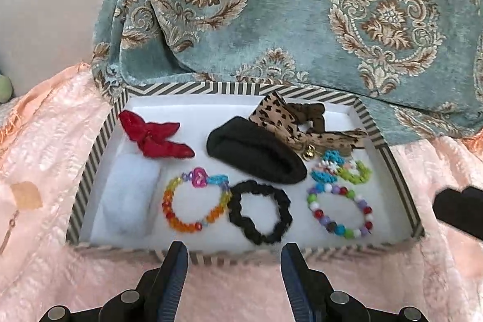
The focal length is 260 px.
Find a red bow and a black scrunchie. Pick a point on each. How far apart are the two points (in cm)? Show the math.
Red bow: at (149, 136), depth ≈ 23.0 cm
Black scrunchie: at (248, 186), depth ≈ 25.0 cm
Offset in the image plane ≈ 10.6 cm
Depth offset = 25.0 - 23.0 = 2.0 cm
Straight-line distance = sqrt(offset in the image plane^2 + depth offset^2) = sqrt(10.6^2 + 2.0^2) = 10.8 cm
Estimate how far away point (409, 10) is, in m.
0.259
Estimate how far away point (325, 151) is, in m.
0.275
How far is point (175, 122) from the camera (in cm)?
29.5
